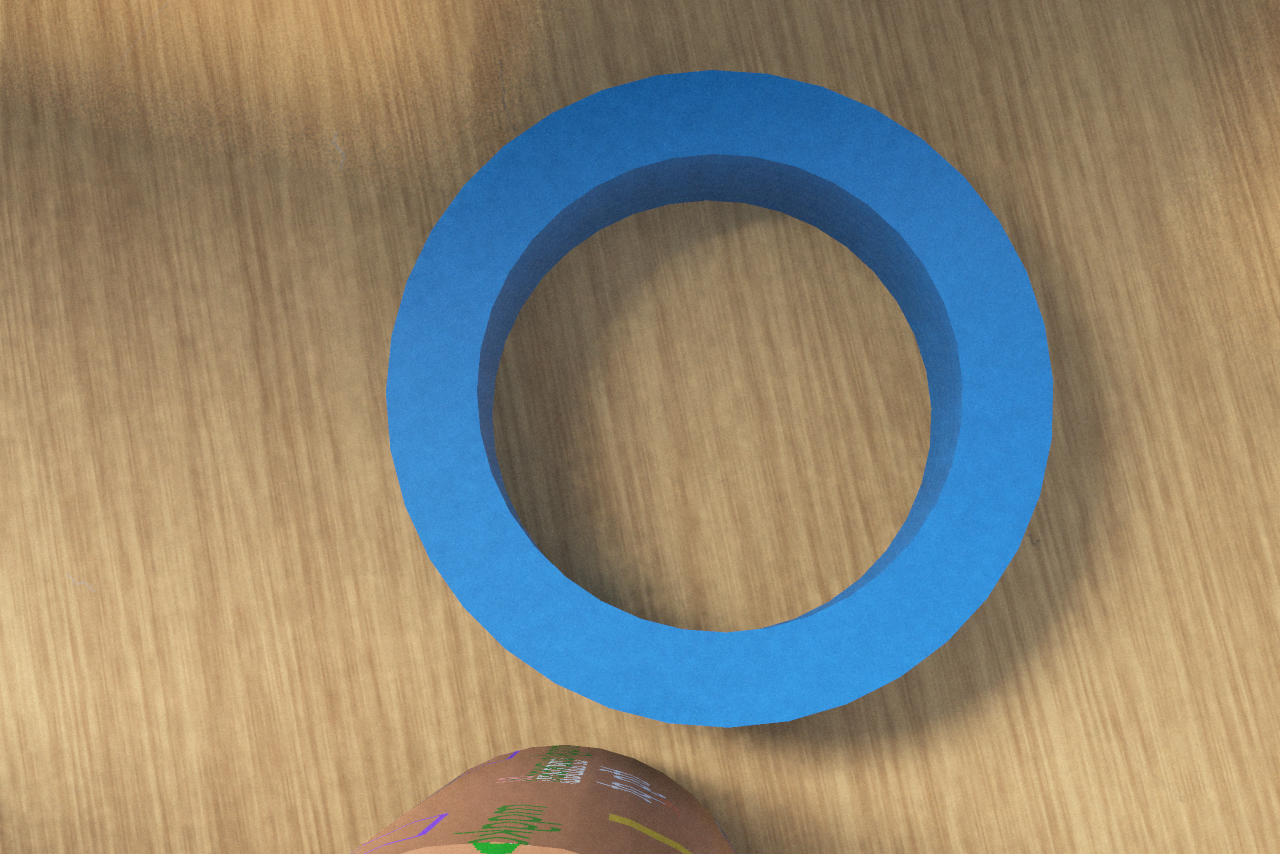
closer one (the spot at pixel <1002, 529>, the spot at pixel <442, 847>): the spot at pixel <442, 847>
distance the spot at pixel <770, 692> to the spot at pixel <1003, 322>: 0.069 metres
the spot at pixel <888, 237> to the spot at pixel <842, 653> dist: 0.068 metres
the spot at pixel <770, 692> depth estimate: 0.215 metres
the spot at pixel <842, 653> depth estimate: 0.216 metres
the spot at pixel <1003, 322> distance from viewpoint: 0.224 metres
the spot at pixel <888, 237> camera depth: 0.231 metres
